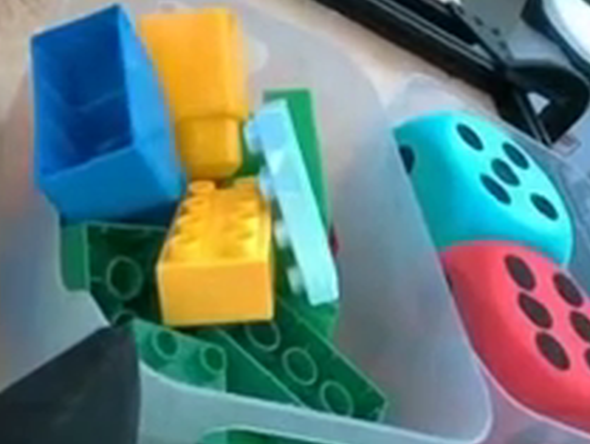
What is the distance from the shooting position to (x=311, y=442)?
0.830 ft

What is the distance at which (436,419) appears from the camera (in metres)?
0.293

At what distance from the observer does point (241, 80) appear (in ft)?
1.039

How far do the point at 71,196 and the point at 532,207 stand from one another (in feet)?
0.722

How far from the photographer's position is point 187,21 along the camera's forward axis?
12.64 inches

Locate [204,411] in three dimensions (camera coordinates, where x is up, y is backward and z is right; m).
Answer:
(-0.048, -0.231, -0.023)

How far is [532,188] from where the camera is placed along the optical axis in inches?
16.36

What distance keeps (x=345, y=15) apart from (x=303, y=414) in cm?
44.0

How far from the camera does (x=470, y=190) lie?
38.0 centimetres

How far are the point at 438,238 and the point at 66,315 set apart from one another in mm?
181

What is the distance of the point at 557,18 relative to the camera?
2.063m

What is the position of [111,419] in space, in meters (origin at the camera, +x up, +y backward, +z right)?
(-0.020, -0.094, -0.019)

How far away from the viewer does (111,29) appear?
0.913 ft

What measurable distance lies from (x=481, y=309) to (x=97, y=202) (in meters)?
0.150

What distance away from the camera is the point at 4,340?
29.5cm

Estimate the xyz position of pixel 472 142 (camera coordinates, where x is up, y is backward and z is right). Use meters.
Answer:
(0.036, -0.417, 0.082)
